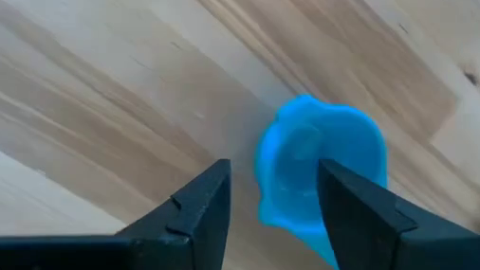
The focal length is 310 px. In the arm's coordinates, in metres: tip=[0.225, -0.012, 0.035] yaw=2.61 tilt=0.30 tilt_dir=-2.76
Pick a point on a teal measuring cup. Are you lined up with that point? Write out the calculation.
Teal measuring cup: pixel (294, 157)
Where the gripper would land: (250, 141)
Gap right in the picture: about 0.020 m
Gap up in the picture: about -0.006 m
Picture right, in the arm's axes = (cos(yaw), sin(yaw)) = (cos(2.61), sin(2.61)) = (-0.862, 0.507)
Picture up, in the arm's axes = (-sin(yaw), cos(yaw)) = (-0.507, -0.862)
Move = gap right * picture right + gap up * picture up = 0.020 * (-0.862, 0.507) + (-0.006) * (-0.507, -0.862) = (-0.014, 0.015) m
Target = tip + move = (0.225, -0.012) + (-0.014, 0.015) = (0.211, 0.003) m
Distance to move = sqrt((-0.014)^2 + 0.015^2) = 0.021 m
Lined up (within 0.02 m)? 0.021 >= 0.02, so no
